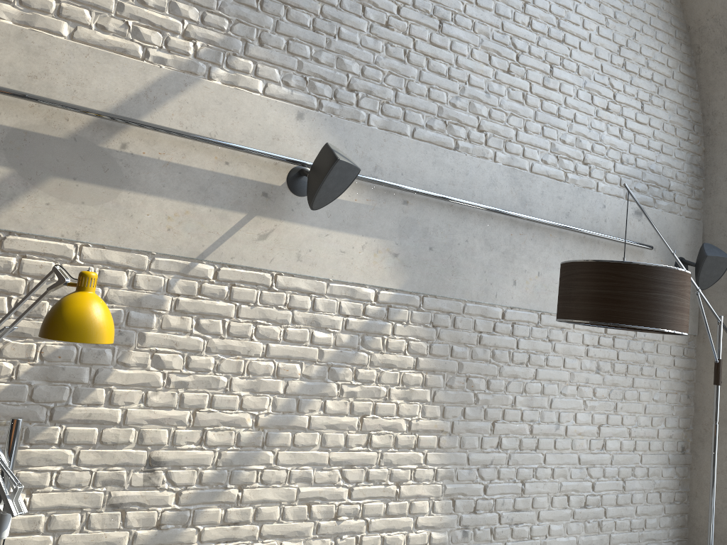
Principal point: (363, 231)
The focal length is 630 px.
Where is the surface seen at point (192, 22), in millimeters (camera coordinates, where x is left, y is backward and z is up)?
(742, -2729, 910)

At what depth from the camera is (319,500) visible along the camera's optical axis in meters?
2.88

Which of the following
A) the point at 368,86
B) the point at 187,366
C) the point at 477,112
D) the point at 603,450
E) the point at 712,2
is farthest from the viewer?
the point at 712,2

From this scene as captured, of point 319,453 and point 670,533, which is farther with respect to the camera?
point 670,533

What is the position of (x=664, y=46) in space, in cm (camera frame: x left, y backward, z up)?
(-205, -428, 126)

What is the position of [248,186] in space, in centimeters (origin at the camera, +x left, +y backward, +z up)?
(51, -280, 20)

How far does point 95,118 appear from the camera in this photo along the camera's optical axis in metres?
2.51

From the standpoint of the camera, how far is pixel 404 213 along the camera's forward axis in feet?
10.5

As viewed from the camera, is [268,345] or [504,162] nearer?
[268,345]

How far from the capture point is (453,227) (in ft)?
10.9

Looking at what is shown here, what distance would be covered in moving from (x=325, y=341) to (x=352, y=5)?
1.65 meters

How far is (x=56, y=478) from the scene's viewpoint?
237cm

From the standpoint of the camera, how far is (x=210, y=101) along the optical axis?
2.74 m

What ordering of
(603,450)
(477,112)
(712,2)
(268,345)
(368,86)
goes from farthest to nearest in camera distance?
(712,2) > (603,450) > (477,112) > (368,86) > (268,345)

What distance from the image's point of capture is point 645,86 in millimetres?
4163

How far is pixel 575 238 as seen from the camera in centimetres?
376

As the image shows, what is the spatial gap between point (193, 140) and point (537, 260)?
2037 millimetres

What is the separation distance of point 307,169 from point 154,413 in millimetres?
1246

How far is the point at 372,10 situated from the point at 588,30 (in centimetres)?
158

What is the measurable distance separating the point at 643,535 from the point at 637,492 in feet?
0.87

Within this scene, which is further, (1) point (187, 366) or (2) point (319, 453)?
(2) point (319, 453)

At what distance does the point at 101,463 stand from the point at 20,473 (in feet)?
0.91

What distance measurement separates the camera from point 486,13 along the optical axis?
3.54 m
